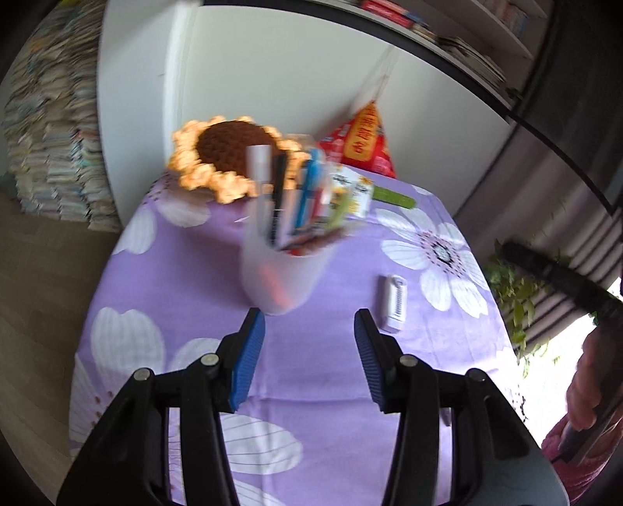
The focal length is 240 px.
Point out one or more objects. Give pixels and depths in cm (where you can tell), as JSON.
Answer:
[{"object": "frosted white pen cup", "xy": [281, 269], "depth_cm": 16.8}, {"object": "crocheted sunflower", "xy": [229, 156], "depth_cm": 26.7}, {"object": "flower card", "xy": [349, 190]}, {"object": "red hanging pouch", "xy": [361, 140], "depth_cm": 49.9}, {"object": "purple flowered tablecloth", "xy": [320, 374], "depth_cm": 19.5}]

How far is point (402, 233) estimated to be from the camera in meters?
0.37

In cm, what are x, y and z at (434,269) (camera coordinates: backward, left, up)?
(-34.2, -19.2, -2.5)

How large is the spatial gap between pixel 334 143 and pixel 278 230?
1.349ft

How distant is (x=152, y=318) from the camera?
17.7cm

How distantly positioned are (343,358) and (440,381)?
0.15 meters

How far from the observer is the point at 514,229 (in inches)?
24.88

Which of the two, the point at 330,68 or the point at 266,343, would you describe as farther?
the point at 330,68

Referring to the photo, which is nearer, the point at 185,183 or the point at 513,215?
the point at 185,183

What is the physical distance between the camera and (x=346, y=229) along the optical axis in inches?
5.73

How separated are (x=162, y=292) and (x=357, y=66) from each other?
624 mm

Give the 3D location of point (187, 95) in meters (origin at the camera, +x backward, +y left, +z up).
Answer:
(-0.460, 0.330, 0.415)

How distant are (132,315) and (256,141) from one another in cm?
25.7

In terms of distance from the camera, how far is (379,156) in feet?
1.65

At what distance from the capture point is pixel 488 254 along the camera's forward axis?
0.74 meters

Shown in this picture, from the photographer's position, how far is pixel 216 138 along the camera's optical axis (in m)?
0.27

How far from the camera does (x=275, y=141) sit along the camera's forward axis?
0.33 meters

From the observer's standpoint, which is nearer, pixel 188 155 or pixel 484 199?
pixel 188 155
